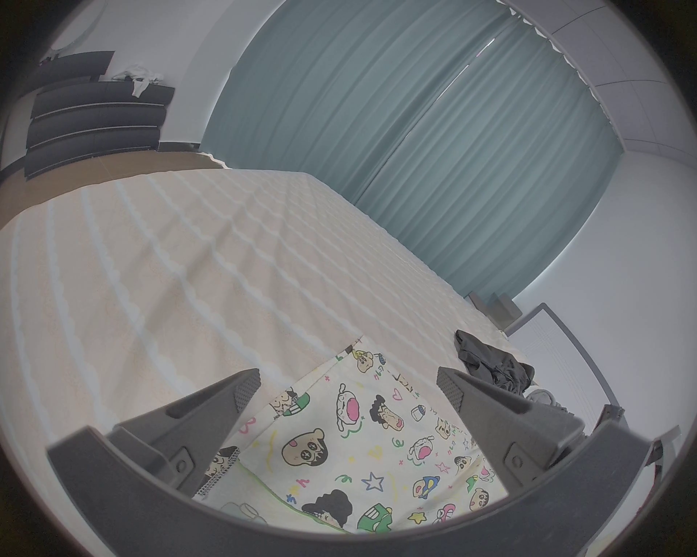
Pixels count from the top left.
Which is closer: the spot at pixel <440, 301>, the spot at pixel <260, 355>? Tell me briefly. The spot at pixel <260, 355>, it seems.
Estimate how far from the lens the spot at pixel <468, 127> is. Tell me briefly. The spot at pixel <468, 127> sits about 93.2 centimeters away.
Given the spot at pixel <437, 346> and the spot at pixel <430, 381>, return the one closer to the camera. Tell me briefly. Going with the spot at pixel <430, 381>.
